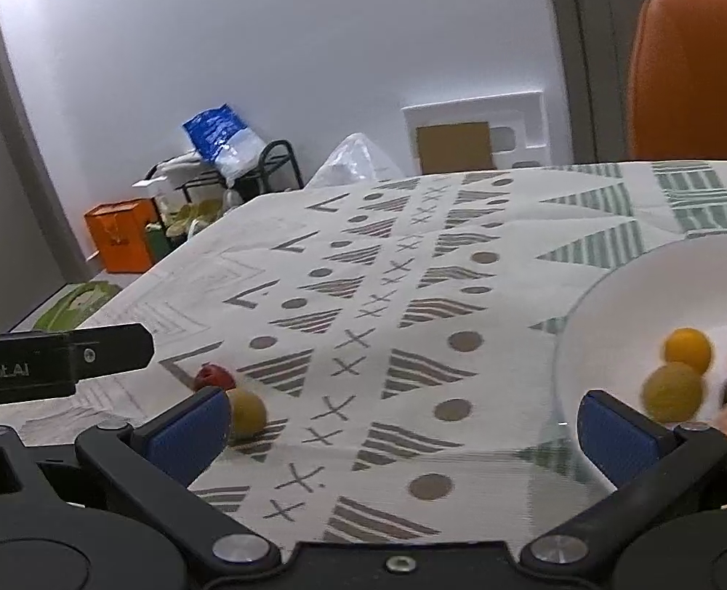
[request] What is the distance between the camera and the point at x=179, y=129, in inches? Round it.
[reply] Roughly 83 in.
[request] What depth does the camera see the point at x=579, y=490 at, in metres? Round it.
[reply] Roughly 0.19 m.
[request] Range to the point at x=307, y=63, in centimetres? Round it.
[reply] Roughly 175 cm.
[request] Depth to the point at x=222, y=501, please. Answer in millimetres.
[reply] Roughly 237 mm.
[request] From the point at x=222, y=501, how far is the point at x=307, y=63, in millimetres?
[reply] Roughly 1766 mm.
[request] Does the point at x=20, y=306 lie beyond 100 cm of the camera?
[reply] Yes.
